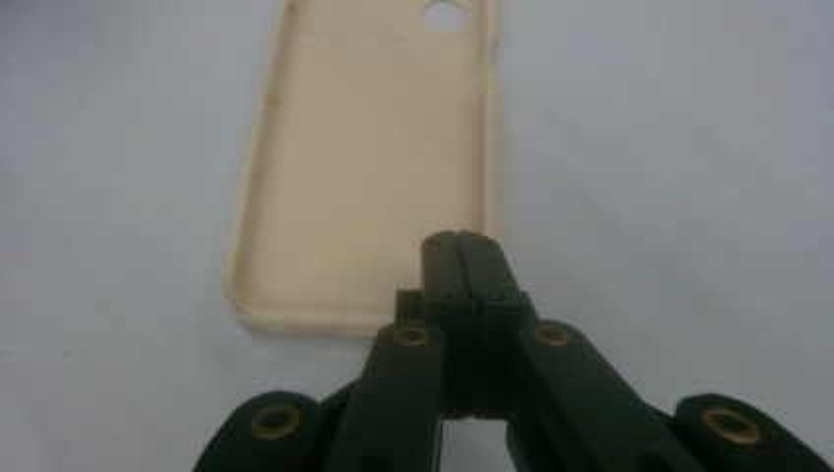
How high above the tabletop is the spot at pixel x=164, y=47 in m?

0.000 m

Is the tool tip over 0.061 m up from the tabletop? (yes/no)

no

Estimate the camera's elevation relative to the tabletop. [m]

0.133 m

